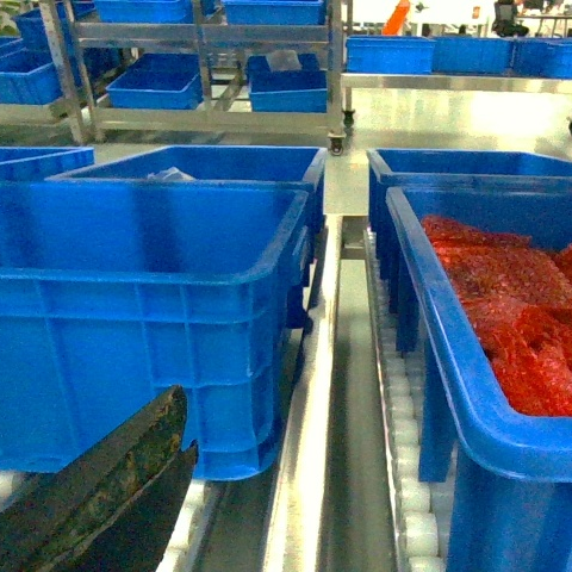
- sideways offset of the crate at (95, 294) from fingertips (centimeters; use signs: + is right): -16
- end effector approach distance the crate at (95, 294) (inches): 7
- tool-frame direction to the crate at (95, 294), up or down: down
